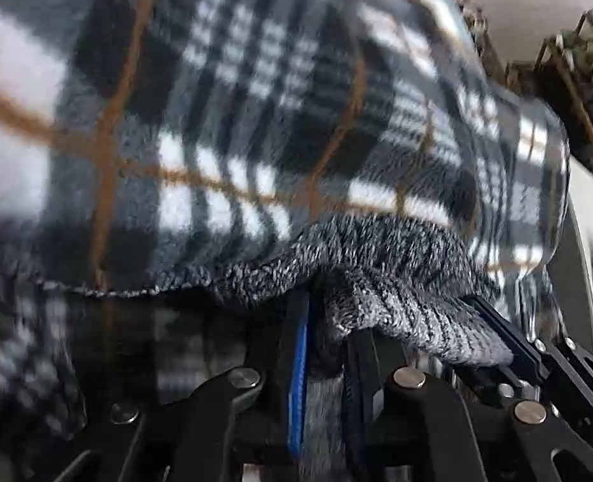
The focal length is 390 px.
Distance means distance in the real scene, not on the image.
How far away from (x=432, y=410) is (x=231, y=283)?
0.075m

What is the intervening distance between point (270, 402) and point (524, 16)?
2.196 meters

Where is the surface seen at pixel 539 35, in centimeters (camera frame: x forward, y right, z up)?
(146.0, 118.9, 99.3)

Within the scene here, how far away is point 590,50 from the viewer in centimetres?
107.0

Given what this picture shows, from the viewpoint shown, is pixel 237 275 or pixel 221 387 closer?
pixel 221 387

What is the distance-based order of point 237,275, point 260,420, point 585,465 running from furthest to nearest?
point 237,275 → point 260,420 → point 585,465

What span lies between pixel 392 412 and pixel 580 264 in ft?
1.294

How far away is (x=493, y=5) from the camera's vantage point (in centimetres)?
168.2

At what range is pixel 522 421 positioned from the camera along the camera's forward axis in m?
0.063

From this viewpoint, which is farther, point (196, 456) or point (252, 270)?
point (252, 270)

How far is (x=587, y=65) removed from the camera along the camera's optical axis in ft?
3.563

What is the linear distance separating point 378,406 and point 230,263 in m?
0.063

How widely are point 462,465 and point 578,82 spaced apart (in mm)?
1621

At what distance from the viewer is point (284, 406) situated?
0.077 meters

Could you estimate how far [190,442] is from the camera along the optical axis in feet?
0.208

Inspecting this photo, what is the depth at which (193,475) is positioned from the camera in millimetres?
56

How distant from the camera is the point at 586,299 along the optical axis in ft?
1.084

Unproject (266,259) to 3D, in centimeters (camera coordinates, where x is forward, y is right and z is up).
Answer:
(12.4, -1.0, -0.6)

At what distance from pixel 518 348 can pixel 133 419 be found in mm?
157

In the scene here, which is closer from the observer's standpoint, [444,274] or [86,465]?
[86,465]

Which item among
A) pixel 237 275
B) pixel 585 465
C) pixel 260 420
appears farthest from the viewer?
pixel 237 275

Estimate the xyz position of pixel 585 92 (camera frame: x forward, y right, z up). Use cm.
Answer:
(110.3, 108.2, 54.1)

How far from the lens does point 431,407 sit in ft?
0.230
